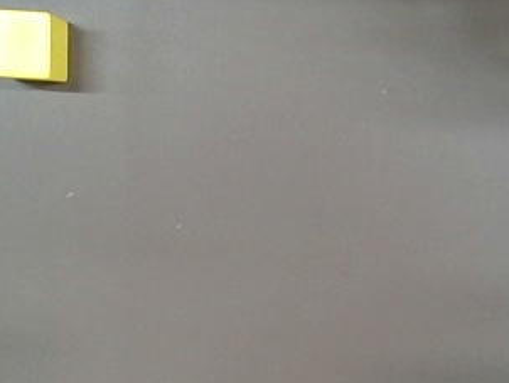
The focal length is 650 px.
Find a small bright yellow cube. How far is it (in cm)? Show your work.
Position in the image: (27, 41)
Edges: (25, 80), (28, 11)
Span in the image = √((28 - 25)² + (80 - 11)²) = 69 px
Real span ≈ 5.2 cm
Distance from the camera = focal length × real span / span in the image = 650 × 5.2 / 69 = 49.0 cm
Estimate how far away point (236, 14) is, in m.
0.539
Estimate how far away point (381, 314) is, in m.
0.584
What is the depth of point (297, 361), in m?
0.595
